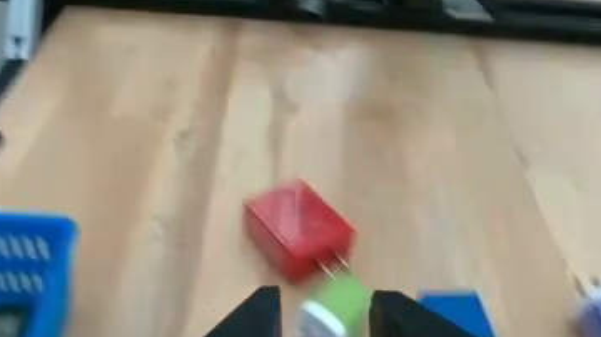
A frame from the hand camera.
What distance is the surface at column 244, row 135 from the camera at in metres? Just the number.
0.420
What distance is the green charger at pixel column 331, row 317 from the camera at in metres? Just the number.
0.270
What distance is the surface at column 439, row 20 from the camera at in metres? Just the number.
0.570
What distance is the surface at column 65, row 222 from the camera at in metres? Just the number.
0.260
What distance is the surface at column 32, row 104 from the camera at in metres? Just the number.
0.426
What distance is the surface at column 7, row 192 from the camera at in metres? Just the number.
0.351
the depth at the surface at column 476, row 60 in metres? Just the number.
0.544
Tell me how far it is between the green charger at pixel column 331, row 317 and the surface at column 439, row 20. Use metres. Just the number.
0.395
